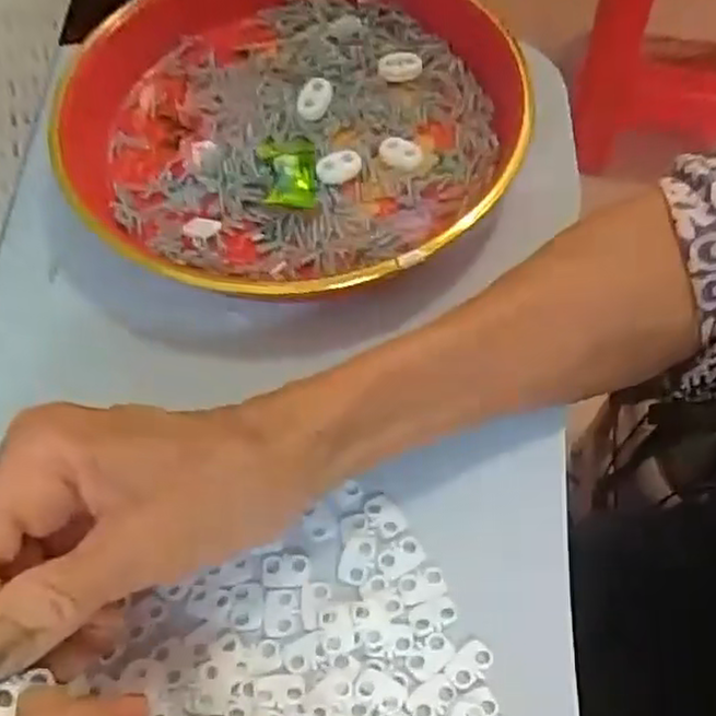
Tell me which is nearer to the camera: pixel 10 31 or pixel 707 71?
pixel 10 31

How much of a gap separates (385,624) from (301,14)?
13.39 inches

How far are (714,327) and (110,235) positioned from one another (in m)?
0.255

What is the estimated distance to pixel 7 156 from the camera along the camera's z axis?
0.411 metres

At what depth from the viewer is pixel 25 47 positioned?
0.438 metres

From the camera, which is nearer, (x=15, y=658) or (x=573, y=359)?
(x=15, y=658)

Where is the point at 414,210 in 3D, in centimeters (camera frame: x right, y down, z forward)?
(2.9, -6.6, 38.2)

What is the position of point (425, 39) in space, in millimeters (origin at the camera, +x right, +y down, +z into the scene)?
(39, -161, 444)

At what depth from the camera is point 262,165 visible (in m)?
0.401

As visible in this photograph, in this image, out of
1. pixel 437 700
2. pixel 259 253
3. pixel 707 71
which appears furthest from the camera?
pixel 707 71

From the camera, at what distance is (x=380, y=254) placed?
368 mm

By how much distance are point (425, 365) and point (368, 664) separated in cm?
10.9

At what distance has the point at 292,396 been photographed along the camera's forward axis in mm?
266

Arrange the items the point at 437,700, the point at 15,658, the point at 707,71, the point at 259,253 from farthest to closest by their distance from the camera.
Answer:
the point at 707,71, the point at 259,253, the point at 437,700, the point at 15,658

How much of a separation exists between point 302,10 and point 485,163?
14.5 centimetres

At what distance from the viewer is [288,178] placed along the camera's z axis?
38.0cm

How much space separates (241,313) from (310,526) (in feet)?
0.367

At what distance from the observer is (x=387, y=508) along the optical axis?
29.9 cm

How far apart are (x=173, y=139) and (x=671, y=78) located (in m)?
1.125

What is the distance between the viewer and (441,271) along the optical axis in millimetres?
363

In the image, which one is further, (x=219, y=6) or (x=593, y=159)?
(x=593, y=159)

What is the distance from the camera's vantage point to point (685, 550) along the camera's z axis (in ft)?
1.583

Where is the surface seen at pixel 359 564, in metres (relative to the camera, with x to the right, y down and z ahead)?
(0.001, 0.080, 0.285)
